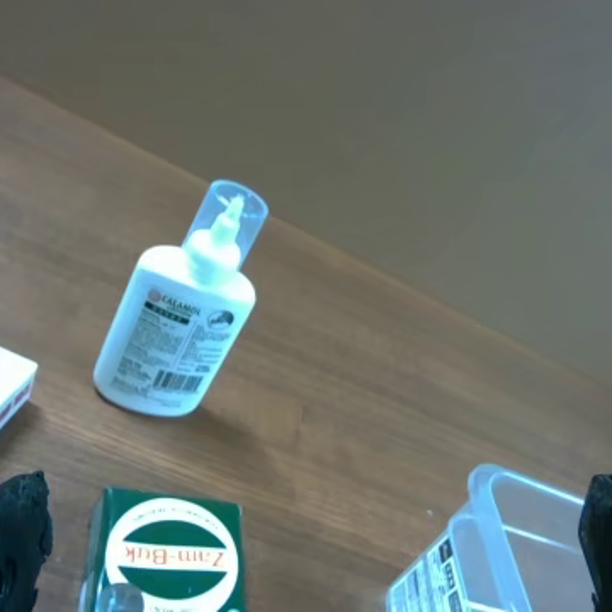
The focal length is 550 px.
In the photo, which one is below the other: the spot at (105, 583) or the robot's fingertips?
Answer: the spot at (105, 583)
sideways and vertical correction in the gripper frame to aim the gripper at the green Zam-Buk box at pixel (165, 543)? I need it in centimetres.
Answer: left: 6.5 and down: 12.0
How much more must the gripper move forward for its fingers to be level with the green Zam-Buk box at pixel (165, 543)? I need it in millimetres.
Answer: 94
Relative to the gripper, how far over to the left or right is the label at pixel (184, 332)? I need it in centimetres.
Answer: left: 6.9
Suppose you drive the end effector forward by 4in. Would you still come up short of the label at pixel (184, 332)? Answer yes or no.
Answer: yes
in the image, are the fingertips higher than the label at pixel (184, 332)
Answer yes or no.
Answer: no
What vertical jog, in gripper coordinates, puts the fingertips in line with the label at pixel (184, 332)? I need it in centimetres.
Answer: down: 6.3
